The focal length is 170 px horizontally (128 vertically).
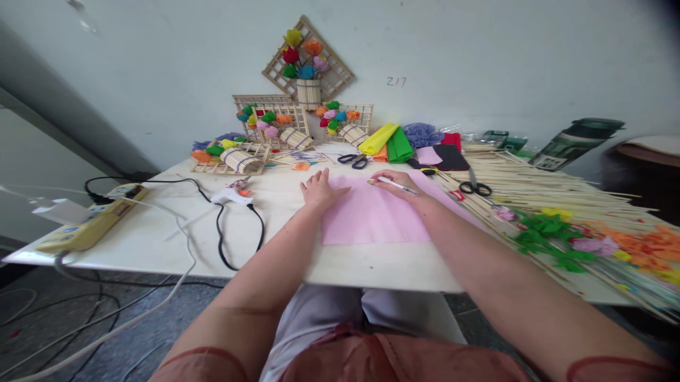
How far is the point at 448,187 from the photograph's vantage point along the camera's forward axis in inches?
16.78

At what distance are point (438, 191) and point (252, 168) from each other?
52.4cm

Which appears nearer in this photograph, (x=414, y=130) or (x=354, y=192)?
(x=354, y=192)

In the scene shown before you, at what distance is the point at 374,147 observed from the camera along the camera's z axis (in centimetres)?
54.1

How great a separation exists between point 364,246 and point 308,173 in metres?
0.318

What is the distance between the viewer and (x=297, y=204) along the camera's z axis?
38.7 cm

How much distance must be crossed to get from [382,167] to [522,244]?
0.369 meters

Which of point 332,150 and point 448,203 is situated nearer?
point 448,203

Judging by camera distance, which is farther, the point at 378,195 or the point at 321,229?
the point at 378,195

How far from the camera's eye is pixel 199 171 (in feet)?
1.542

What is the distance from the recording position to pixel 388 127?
0.636 m

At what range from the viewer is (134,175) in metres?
1.041

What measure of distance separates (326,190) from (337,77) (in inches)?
21.34

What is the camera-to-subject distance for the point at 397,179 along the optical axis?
13.86 inches

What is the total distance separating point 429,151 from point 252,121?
638mm

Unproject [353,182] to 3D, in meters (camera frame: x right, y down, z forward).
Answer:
(0.051, -0.025, 0.447)

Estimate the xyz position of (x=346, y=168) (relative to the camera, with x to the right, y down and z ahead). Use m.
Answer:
(0.038, -0.086, 0.517)

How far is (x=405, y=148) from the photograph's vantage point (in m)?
0.535

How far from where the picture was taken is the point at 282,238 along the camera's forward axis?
0.249 metres

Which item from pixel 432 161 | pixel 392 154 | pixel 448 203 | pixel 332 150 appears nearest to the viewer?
pixel 448 203

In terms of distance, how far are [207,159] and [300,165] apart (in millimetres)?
256

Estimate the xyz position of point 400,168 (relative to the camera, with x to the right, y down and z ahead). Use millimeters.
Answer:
(202, -83, 511)

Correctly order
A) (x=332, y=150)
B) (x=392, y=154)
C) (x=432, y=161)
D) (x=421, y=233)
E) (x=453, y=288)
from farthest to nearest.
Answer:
(x=332, y=150)
(x=392, y=154)
(x=432, y=161)
(x=421, y=233)
(x=453, y=288)
